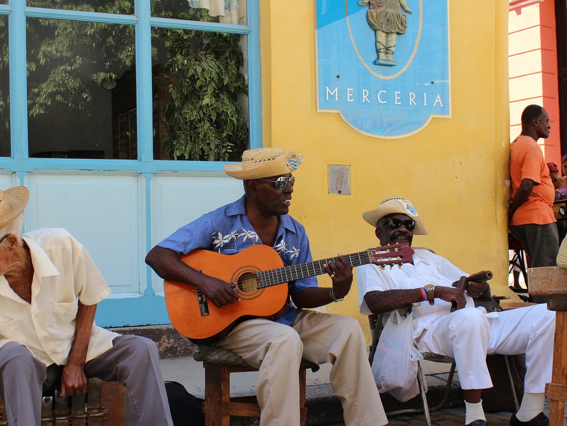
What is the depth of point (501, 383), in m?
4.441
